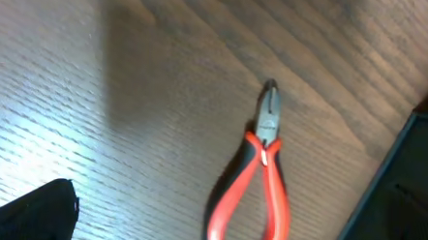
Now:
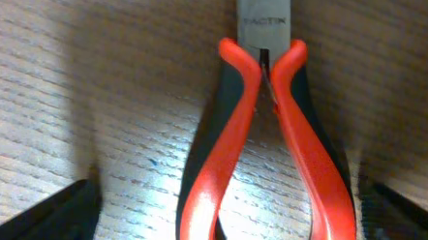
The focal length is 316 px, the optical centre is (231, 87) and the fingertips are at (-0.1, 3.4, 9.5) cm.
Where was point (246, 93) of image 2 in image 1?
[256, 156]
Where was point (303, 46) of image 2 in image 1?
[282, 142]
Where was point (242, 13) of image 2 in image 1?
[259, 123]
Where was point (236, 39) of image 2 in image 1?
[254, 133]
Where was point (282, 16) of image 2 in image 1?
[274, 126]
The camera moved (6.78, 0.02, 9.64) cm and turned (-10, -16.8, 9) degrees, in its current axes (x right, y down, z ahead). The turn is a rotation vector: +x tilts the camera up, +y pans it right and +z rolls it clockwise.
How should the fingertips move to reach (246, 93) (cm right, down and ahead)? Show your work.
In image 1: (256, 156)
Lens distortion: small
Corrected for the turn = (256, 156) rotated by (10, 16.8, -9) degrees = (359, 90)
Shift in x = 359 − 246 = 113 px
Pixels from centre = 359 − 231 = 128 px
Depth = (focal length × move right − pixels from centre × move ahead) ÷ shift = (316 × 6.78 − 128 × 9.64) ÷ 113 = (2142.48 − 1233.92) ÷ 113 = 908.56 ÷ 113 = 8.0 cm
Right of the camera = (x − centre x) × depth ÷ focal length = (246 − 231) × 8.0 ÷ 316 = 0.4 cm
Down from the camera = (y − centre y) × depth ÷ focal length = (93 − 87) × 8.0 ÷ 316 = 0.2 cm
Offset = (right, down, depth) − fingertips = (0.4, 0.2, 8.0) − (-0.1, 3.4, 9.5) = (0.5, -3.2, -1.5) cm
Would the fingertips close on that exact spot? no
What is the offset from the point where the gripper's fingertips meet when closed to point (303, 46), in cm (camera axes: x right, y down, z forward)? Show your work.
In image 1: (282, 142)
Lens distortion: small
Corrected for the turn = (282, 142) rotated by (10, 16.8, -9) degrees = (388, 72)
Shift in x = 388 − 303 = 85 px
Pixels from centre = 388 − 231 = 157 px
Depth = (focal length × move right − pixels from centre × move ahead) ÷ shift = (316 × 6.78 − 157 × 9.64) ÷ 85 = (2142.48 − 1513.48) ÷ 85 = 629 ÷ 85 = 7.4 cm
Right of the camera = (x − centre x) × depth ÷ focal length = (303 − 231) × 7.4 ÷ 316 = 1.7 cm
Down from the camera = (y − centre y) × depth ÷ focal length = (46 − 87) × 7.4 ÷ 316 = -1.0 cm
Offset = (right, down, depth) − fingertips = (1.7, -1.0, 7.4) − (-0.1, 3.4, 9.5) = (1.8, -4.4, -2.1) cm
Would the fingertips close on that exact spot? no
